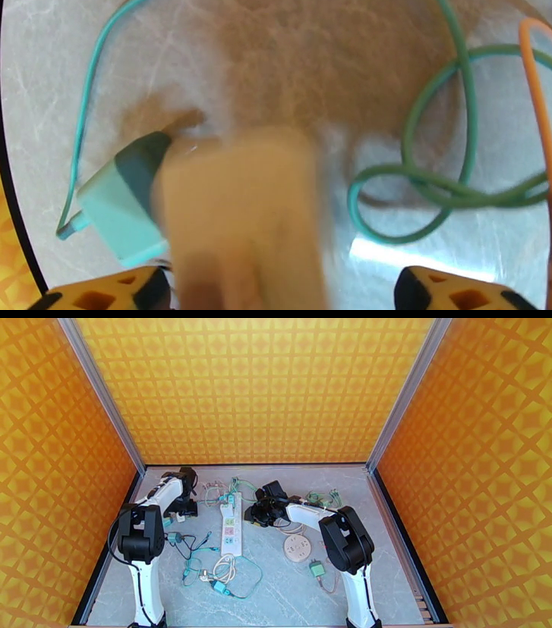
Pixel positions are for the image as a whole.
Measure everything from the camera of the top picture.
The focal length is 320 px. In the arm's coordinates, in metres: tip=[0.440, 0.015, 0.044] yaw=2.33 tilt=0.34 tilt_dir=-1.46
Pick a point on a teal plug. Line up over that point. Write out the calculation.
Teal plug: at (119, 205)
Where the gripper would land: (305, 224)
Offset right in the picture ≈ -0.065 m
Offset up in the picture ≈ 0.012 m
Picture right, in the arm's axes = (cos(yaw), sin(yaw)) = (cos(2.33), sin(2.33)) = (-0.688, 0.725)
Picture up, in the arm's axes = (-sin(yaw), cos(yaw)) = (-0.725, -0.688)
Move = offset right × picture right + offset up × picture up = -0.065 × (-0.688, 0.725) + 0.012 × (-0.725, -0.688) = (0.036, -0.055) m
Goal = tip + move = (0.440, 0.015) + (0.036, -0.055) = (0.476, -0.040) m
Length of the move = √(0.036² + (-0.055)²) = 0.066 m
Lined up to begin with (within 0.02 m)? 0.066 ≥ 0.02, so no
